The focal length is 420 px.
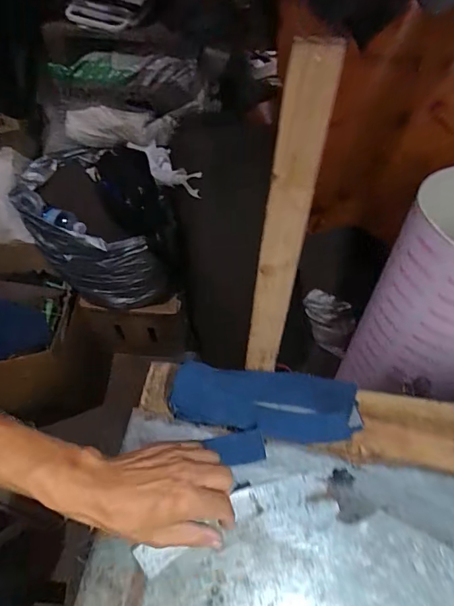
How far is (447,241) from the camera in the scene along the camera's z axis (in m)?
0.665

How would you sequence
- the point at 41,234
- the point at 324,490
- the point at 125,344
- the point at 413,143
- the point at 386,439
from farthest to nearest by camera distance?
the point at 125,344
the point at 41,234
the point at 413,143
the point at 386,439
the point at 324,490

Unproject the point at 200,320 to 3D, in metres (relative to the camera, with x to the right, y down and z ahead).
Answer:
(-0.093, 0.061, 1.466)

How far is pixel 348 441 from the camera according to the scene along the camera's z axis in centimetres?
49.5

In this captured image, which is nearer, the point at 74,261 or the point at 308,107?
the point at 308,107

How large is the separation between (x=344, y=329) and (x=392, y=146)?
683 millimetres

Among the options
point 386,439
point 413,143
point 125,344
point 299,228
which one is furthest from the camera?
point 125,344

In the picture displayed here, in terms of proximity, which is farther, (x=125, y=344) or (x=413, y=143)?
(x=125, y=344)

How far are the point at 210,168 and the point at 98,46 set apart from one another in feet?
1.515

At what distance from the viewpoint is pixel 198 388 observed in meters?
0.518

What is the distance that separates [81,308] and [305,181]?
1.211 m

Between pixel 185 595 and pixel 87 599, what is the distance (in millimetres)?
90

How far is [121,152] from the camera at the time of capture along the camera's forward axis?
116.1cm

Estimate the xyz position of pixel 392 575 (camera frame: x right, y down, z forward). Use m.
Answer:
(0.165, 0.271, 0.418)

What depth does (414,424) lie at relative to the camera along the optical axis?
0.523 meters

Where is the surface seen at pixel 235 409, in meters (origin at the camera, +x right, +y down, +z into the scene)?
(0.010, 0.128, 0.506)

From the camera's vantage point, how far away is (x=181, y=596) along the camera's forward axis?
1.304 ft

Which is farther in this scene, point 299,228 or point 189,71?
point 189,71

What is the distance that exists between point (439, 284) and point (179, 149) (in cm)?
83.6

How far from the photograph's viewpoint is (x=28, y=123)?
135.2cm

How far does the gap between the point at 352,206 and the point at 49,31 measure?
0.958 meters

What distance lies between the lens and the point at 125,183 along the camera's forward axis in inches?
45.33

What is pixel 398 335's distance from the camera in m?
0.880
